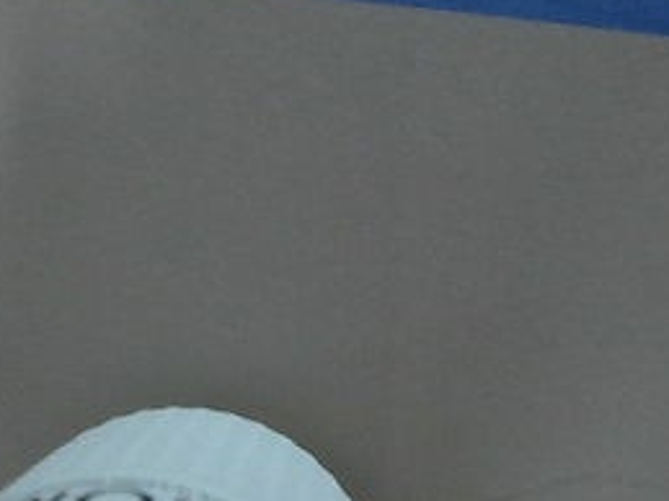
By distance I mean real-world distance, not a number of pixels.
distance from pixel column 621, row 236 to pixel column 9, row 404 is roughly 13 cm
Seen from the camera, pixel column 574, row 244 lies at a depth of 24 cm.
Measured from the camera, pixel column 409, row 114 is 24 cm away.
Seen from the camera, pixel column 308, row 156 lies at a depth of 24 cm.
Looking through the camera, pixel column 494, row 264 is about 24 cm away.
